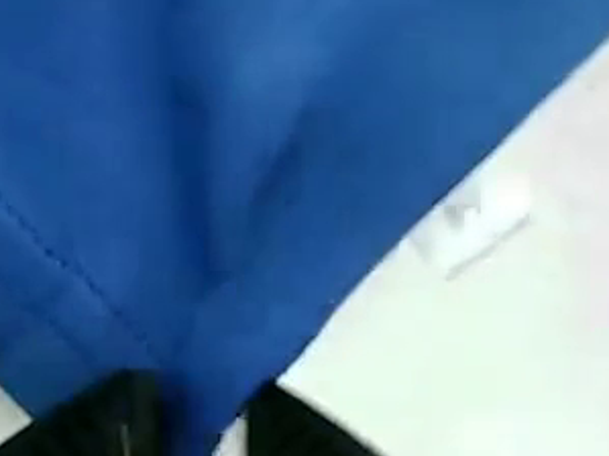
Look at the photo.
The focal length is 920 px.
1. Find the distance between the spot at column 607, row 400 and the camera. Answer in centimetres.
16.9 centimetres
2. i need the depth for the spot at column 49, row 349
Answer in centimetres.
12.9 centimetres
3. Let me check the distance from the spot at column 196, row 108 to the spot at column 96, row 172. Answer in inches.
0.6 inches
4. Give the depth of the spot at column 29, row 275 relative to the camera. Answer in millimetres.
124 millimetres
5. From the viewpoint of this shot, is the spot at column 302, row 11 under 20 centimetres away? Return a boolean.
true
